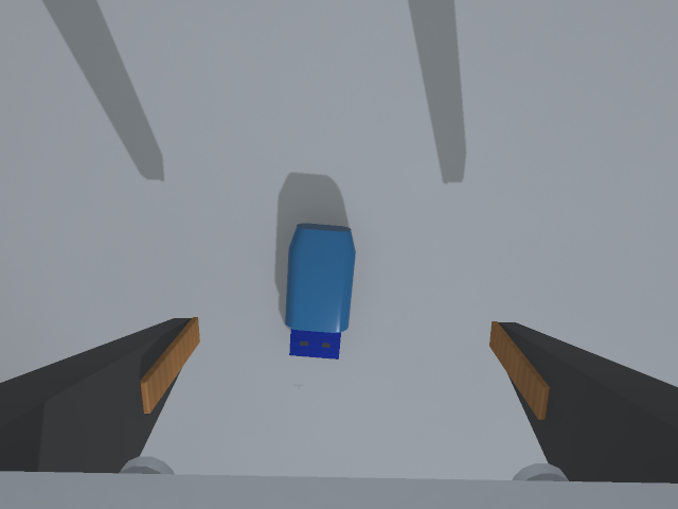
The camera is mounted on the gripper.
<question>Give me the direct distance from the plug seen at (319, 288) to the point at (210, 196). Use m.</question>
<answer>0.038 m</answer>
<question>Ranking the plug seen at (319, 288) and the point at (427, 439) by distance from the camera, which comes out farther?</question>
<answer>The point at (427, 439)</answer>
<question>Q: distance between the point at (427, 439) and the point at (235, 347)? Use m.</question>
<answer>0.067 m</answer>
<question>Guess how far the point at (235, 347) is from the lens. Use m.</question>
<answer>0.135 m</answer>
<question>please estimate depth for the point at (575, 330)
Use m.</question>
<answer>0.132 m</answer>
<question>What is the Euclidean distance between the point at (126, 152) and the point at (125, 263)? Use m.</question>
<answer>0.031 m</answer>
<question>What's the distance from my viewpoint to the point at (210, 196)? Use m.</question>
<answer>0.122 m</answer>
